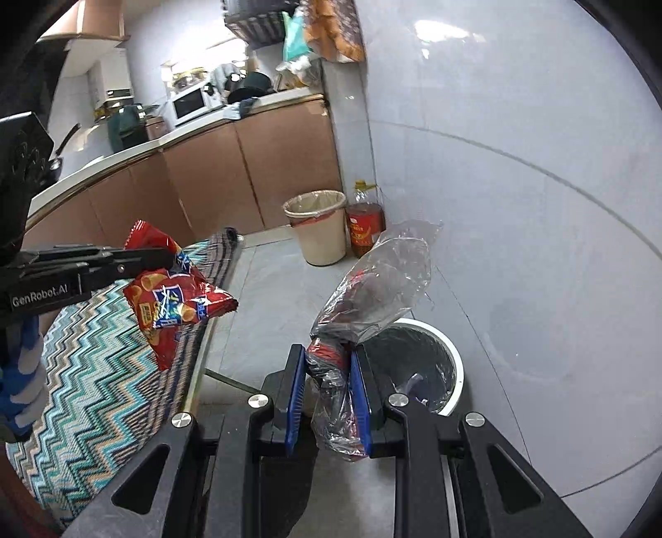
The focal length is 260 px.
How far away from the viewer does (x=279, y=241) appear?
1.432 metres

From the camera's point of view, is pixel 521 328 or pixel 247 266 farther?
pixel 247 266

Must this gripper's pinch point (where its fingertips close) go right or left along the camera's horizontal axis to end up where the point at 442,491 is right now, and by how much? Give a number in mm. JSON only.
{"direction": "right", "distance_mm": 26}

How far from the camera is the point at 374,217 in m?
1.033

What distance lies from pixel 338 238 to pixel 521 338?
91.5 centimetres

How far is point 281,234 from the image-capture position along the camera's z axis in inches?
55.46

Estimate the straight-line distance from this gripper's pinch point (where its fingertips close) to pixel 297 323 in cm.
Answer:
81.1

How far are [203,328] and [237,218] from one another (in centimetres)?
119.5

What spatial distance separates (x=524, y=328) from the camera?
253mm

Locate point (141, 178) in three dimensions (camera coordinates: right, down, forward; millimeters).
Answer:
(-875, -520, 882)

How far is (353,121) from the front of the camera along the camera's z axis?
89.1 centimetres

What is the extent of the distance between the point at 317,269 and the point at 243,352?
50.9 cm

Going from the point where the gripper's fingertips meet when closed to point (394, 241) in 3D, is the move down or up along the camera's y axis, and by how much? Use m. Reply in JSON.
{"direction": "up", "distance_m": 0.059}

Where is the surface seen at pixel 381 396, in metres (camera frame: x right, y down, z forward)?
(0.019, 0.037, 0.081)

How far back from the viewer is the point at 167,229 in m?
1.104

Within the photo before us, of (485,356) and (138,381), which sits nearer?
(138,381)

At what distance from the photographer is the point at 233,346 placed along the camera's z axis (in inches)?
34.65

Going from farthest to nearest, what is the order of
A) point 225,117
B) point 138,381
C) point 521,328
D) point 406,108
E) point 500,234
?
point 225,117, point 406,108, point 500,234, point 521,328, point 138,381

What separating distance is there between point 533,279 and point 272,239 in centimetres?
135.3

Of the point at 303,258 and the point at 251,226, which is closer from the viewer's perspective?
the point at 303,258

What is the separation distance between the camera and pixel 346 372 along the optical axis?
0.108m

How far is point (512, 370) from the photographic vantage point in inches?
11.16

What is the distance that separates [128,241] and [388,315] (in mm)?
169

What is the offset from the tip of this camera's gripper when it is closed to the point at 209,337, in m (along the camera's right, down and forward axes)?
(-0.146, 0.023, 0.156)

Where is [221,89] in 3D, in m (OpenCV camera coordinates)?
(-0.639, -1.210, 1.095)

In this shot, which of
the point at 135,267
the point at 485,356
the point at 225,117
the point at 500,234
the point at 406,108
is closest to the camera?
the point at 135,267

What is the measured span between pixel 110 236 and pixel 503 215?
1161 millimetres
